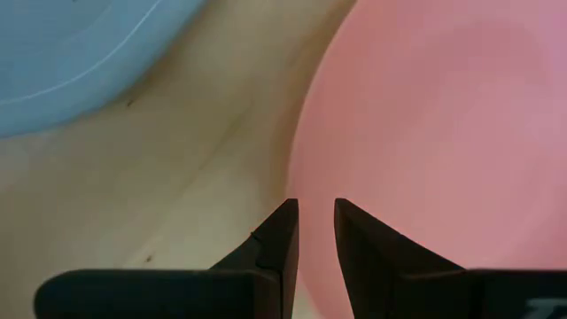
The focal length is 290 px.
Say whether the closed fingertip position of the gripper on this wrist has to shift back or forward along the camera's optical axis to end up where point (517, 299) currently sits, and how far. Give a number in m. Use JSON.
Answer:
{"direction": "back", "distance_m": 0.074}

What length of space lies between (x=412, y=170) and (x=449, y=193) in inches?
1.11

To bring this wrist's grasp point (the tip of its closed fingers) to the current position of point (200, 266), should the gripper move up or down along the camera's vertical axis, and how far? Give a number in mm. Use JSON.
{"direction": "down", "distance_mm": 26}

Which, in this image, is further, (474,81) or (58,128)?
(474,81)

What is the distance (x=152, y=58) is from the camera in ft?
0.320

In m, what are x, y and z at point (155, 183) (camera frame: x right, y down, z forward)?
(-0.049, 0.009, 0.108)

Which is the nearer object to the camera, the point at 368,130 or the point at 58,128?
the point at 58,128

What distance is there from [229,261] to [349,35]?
100 mm

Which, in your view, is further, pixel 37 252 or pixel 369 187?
pixel 369 187

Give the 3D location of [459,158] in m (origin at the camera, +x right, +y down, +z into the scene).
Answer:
(0.088, -0.002, 0.144)

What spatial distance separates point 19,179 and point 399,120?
0.146m

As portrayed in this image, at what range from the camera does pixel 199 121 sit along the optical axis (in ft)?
0.354

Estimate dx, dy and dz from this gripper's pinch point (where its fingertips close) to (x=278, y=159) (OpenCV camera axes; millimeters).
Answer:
(-13, -20, 14)

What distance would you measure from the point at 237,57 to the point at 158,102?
3.3 cm

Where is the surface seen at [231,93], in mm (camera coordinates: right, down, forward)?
(-21, -26, 109)

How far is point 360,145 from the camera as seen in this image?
5.06 inches

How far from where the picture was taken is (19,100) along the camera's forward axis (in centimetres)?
8.6

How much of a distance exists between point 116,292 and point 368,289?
0.178 ft

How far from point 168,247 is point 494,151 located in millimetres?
166

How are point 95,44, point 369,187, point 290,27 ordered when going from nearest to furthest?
point 95,44
point 290,27
point 369,187

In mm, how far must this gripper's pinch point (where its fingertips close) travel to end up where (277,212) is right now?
24

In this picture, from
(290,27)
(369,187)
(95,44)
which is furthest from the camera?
(369,187)

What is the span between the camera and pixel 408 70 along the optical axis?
127 millimetres

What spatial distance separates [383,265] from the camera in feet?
0.198

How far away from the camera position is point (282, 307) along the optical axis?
0.206 ft

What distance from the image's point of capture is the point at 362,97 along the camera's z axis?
0.124m

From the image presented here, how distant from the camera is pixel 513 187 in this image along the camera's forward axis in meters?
0.158
